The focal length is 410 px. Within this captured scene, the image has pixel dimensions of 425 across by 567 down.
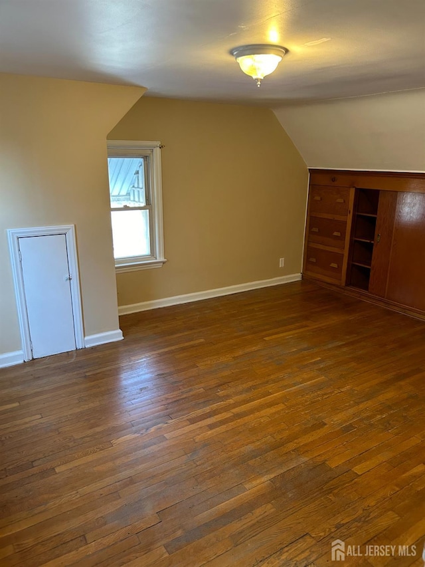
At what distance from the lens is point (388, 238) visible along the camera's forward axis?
4.91m

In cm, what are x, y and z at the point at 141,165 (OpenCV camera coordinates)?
(-82, -134, 465)

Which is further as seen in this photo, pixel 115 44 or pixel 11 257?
pixel 11 257

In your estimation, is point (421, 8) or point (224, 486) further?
point (224, 486)

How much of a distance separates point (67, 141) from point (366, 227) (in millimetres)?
3903

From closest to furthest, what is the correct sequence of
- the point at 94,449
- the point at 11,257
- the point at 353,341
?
the point at 94,449 → the point at 11,257 → the point at 353,341

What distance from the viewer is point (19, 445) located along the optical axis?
263 cm

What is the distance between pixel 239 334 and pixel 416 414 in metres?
1.85

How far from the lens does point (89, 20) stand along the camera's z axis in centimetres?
189

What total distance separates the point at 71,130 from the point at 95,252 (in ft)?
3.58

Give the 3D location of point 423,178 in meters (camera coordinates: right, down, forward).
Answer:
(2.29, -1.14, 4.43)

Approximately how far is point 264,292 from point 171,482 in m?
3.62

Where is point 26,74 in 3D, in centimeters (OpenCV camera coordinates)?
(-145, -163, 318)

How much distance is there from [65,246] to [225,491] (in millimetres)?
2480

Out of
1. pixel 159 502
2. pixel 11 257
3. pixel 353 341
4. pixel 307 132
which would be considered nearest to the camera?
pixel 159 502

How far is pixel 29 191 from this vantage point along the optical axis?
135 inches

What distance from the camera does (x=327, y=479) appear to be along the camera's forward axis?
7.70ft

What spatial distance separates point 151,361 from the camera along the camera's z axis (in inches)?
146

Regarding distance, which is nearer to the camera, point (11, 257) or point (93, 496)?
point (93, 496)

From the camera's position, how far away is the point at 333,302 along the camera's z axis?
17.3 ft

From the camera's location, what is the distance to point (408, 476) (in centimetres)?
237

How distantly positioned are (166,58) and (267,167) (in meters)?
3.02

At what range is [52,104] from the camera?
3.36 metres
